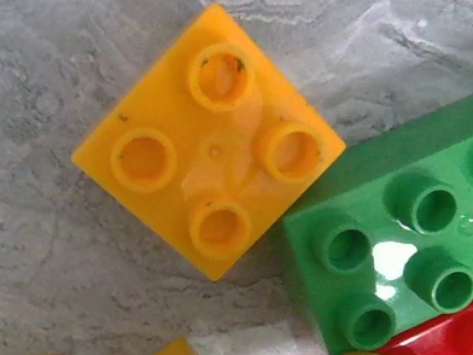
From the camera's view, which side of the green brick at pixel (441, 232) should I push, left or right, to slide it away from the yellow brick at pixel (209, 141)?
Answer:
left
Calling sorted(objects, key=lambda o: o.y) on pixel coordinates with y pointing down, which is first, the yellow brick at pixel (209, 141) or the green brick at pixel (441, 232)?
Answer:
the yellow brick
To grab the green brick at pixel (441, 232) from the side while staying clear of the yellow brick at pixel (209, 141), approach from its right or left side, camera's view?
Answer:
right
If pixel rows were numbered from the bottom of the photo upward, which of the green brick at pixel (441, 232) or the yellow brick at pixel (209, 141) would sit on a lower-numbered row?
Answer:
the green brick
